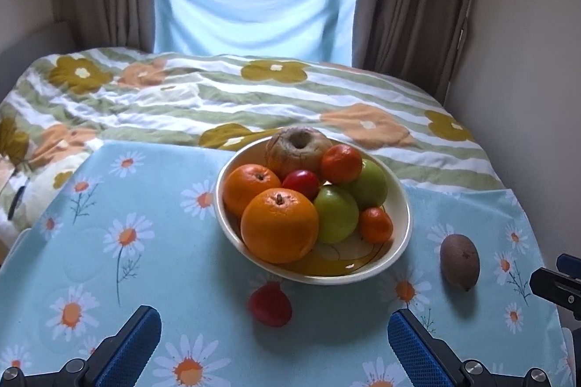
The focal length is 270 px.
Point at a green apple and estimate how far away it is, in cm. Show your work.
Position in the image: (337, 207)
Edge pixels: (333, 185), (340, 241)
Apparent size = sqrt((340 - 333)^2 + (241 - 185)^2) = 56 px
Actual size: about 4.9 cm
Depth = focal length * actual size / apparent size = 270 * 4.9 / 56 = 23.6 cm
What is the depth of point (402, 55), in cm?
107.1
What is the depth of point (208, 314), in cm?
21.5
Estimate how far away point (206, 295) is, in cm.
22.5
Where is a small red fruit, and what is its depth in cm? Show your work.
Position in the image: (303, 181)
Edge pixels: (287, 174), (318, 189)
Apparent size = sqrt((318 - 287)^2 + (189 - 174)^2) = 34 px
Actual size: about 3.0 cm
Depth = focal length * actual size / apparent size = 270 * 3.0 / 34 = 23.8 cm
